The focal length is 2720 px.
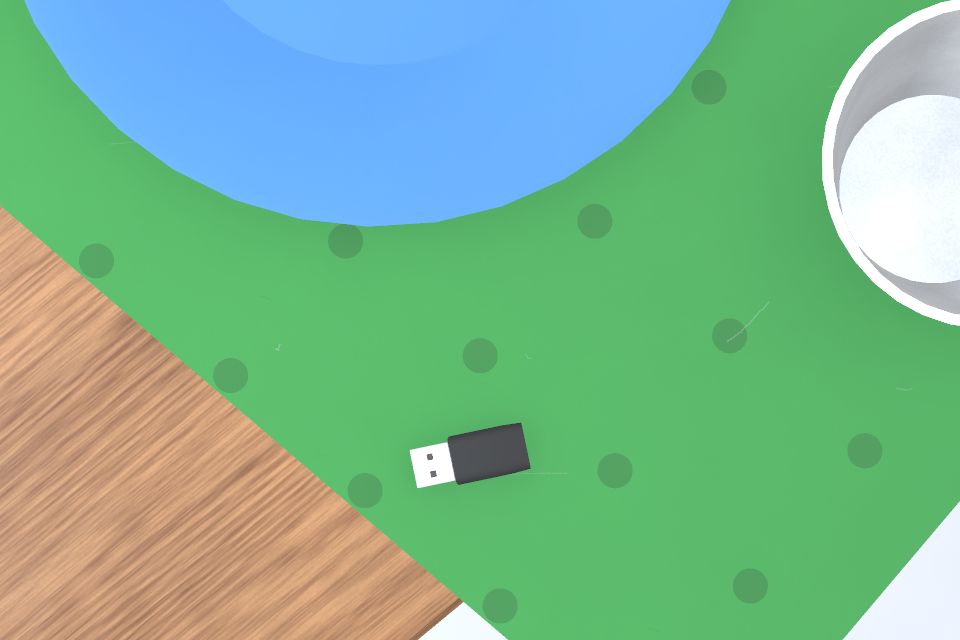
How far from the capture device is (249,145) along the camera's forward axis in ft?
2.71

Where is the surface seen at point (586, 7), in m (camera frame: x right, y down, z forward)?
(0.033, -0.095, 0.831)

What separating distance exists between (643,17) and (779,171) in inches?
2.51

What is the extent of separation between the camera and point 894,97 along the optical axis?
82.6cm

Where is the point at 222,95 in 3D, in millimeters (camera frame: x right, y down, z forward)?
(-78, -68, 827)

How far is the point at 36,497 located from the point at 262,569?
0.07m

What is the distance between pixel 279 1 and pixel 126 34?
0.05 meters

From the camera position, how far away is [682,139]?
0.84 m

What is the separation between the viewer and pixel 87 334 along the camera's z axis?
0.84 m

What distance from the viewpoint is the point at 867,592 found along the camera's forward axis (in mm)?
834

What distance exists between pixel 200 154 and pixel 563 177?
0.361ft

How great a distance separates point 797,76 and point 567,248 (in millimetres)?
89

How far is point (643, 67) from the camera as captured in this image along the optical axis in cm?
82.5

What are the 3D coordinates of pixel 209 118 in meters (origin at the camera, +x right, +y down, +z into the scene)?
(-0.082, -0.061, 0.826)

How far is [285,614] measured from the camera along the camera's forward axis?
32.82 inches

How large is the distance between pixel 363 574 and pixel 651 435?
98 mm

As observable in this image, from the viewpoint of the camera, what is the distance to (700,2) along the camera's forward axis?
0.82 m

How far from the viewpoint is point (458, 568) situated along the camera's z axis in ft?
2.73
